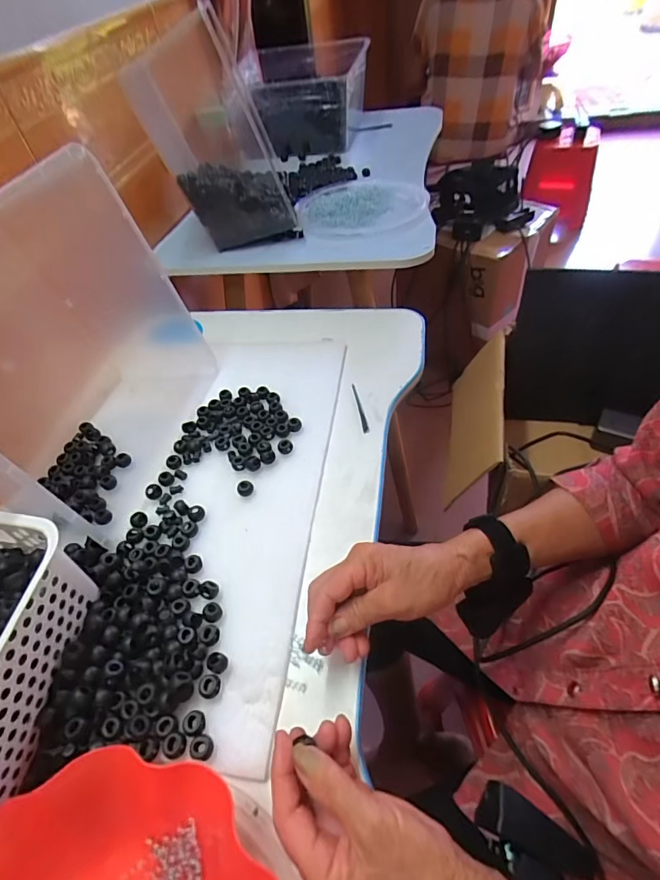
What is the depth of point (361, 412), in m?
0.592
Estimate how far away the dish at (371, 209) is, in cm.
83.9
